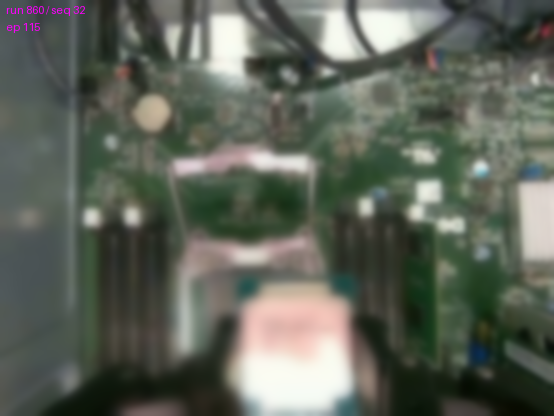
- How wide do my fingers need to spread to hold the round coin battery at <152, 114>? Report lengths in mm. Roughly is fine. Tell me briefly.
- Approximately 24 mm.
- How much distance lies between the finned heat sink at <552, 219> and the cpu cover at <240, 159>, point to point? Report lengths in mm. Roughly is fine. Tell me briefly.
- 163 mm or so.
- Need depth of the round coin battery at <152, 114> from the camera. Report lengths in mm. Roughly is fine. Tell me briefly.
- Close to 211 mm.
